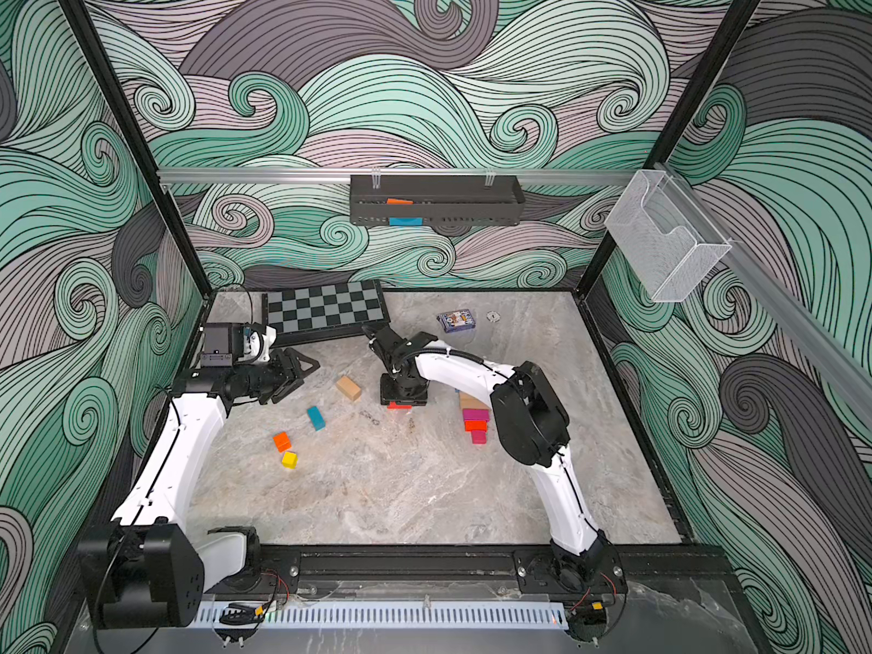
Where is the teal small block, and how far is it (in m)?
(318, 421), 0.940 m
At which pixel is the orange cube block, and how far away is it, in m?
(282, 441), 0.896 m
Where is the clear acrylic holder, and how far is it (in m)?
(663, 235), 0.795 m
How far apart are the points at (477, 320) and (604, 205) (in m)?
0.450
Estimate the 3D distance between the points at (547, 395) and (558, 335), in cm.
61.0
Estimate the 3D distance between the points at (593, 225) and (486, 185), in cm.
37.2
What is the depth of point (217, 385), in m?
0.553
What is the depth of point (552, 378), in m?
1.036
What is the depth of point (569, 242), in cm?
115.7
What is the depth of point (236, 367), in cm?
66.4
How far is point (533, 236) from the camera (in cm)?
113.2
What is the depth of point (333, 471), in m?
0.878
